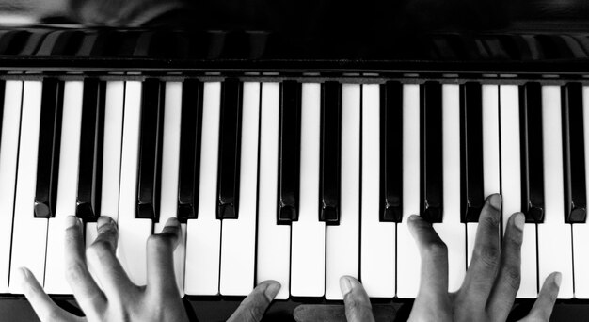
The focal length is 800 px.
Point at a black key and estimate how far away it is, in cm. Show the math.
Location: (289, 151)
Edge pixels: (287, 222), (291, 81)
Apparent size = √((291 - 287)² + (222 - 81)²) = 141 px
True size ≈ 9.5 cm
Distance from the camera = focal length × true size / apparent size = 800 × 9.5 / 141 = 53.9 cm
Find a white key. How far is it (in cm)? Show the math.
Location: (267, 198)
Edge pixels: (267, 83), (277, 297)
Apparent size = √((277 - 267)² + (297 - 83)²) = 214 px
True size ≈ 14.5 cm
Distance from the camera = focal length × true size / apparent size = 800 × 14.5 / 214 = 54.2 cm
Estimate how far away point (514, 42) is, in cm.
52.3
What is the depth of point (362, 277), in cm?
54.1
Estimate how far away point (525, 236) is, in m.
0.55
